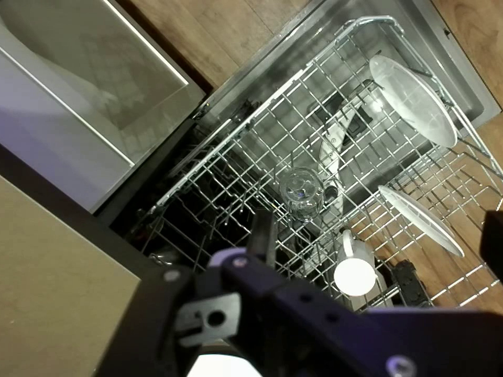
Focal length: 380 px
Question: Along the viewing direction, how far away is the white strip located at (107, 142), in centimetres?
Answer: 69.3 centimetres.

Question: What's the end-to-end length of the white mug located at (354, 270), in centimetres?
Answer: 11.8 centimetres.

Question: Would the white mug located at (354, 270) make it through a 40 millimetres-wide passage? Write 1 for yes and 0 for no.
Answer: 0

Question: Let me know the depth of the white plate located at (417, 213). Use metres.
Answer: 0.714 metres.

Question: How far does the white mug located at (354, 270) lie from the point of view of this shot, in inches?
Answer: 30.3 inches.

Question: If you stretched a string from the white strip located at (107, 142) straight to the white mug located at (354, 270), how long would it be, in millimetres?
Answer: 523 millimetres.

